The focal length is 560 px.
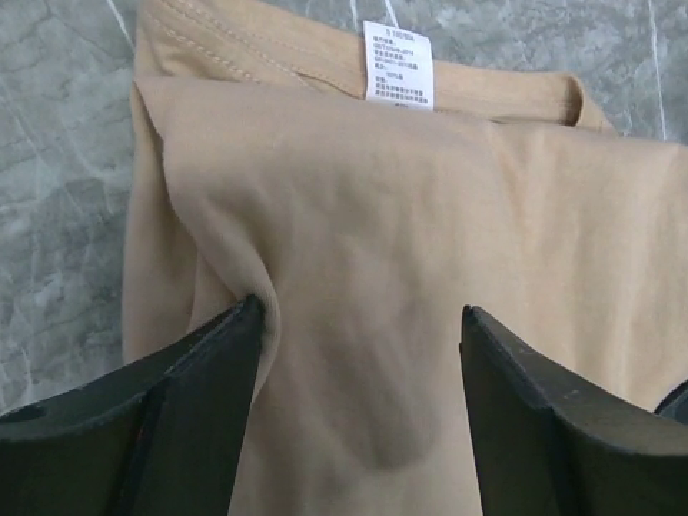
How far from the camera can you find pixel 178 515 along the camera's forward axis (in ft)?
0.31

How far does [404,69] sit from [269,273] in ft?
0.32

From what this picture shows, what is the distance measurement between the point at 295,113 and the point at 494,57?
0.412 feet

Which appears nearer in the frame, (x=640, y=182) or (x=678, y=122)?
(x=640, y=182)

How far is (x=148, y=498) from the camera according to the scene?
0.08 meters

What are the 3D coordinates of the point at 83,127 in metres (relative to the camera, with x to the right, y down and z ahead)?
(-0.072, -0.036, 0.160)

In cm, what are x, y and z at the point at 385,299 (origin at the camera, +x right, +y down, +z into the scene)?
(1.2, 1.2, 16.0)

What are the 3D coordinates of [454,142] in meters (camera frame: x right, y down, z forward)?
(0.034, -0.036, 0.171)

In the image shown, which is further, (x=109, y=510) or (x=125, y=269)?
(x=125, y=269)

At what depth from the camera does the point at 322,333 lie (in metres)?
0.16

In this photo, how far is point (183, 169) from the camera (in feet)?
0.48

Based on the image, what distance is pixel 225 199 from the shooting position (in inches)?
5.79

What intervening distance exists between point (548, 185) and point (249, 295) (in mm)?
115

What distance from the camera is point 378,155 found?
15.9cm

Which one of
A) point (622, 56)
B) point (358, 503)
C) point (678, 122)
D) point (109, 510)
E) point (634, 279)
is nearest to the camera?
point (109, 510)

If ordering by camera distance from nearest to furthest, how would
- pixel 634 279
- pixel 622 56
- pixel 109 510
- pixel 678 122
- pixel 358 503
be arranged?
pixel 109 510, pixel 358 503, pixel 634 279, pixel 622 56, pixel 678 122

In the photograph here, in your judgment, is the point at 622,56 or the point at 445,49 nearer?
the point at 445,49

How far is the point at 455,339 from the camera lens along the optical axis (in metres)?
0.17

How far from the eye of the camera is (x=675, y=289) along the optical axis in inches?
8.58

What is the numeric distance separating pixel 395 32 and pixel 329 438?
0.478 ft

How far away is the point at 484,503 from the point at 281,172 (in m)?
0.09

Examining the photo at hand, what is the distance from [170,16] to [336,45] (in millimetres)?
55

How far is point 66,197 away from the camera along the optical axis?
0.16 meters
